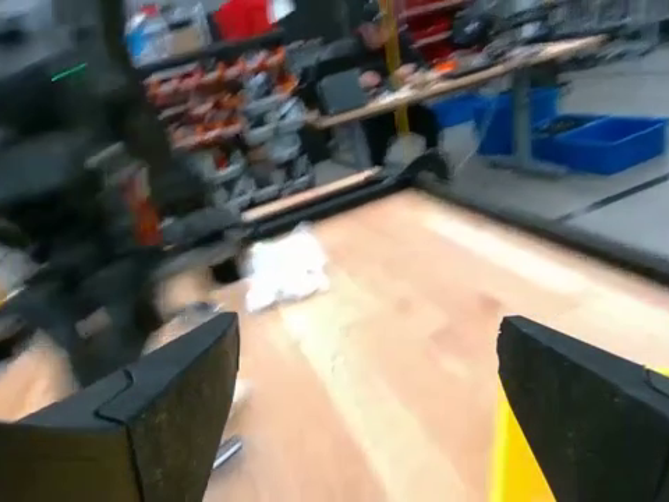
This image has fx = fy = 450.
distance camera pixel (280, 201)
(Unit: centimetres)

It's roughly 86.3 centimetres from the lens.

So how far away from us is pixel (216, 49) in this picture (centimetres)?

Approximately 213.9 centimetres.

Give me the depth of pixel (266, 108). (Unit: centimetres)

That's 222.5 centimetres.

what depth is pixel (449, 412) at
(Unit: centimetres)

33.5 centimetres or so.

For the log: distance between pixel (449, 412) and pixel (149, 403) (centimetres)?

It comes to 31.0 centimetres.

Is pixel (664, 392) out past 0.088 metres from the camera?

nope

